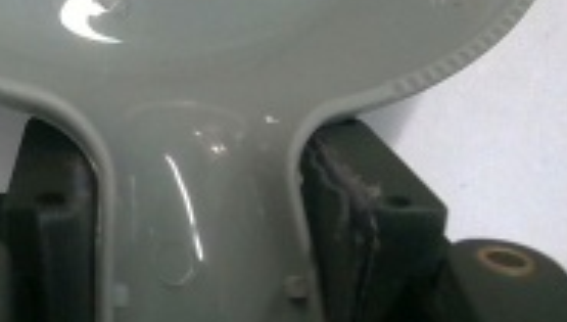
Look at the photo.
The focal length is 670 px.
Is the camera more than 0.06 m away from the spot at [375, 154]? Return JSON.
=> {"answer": true}
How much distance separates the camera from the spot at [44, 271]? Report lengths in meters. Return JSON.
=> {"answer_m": 0.074}
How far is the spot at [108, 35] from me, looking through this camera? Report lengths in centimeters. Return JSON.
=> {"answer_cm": 12.0}
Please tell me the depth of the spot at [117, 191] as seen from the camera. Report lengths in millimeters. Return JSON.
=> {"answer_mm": 89}
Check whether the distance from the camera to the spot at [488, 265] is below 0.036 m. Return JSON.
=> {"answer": false}
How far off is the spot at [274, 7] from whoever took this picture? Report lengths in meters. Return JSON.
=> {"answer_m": 0.138}
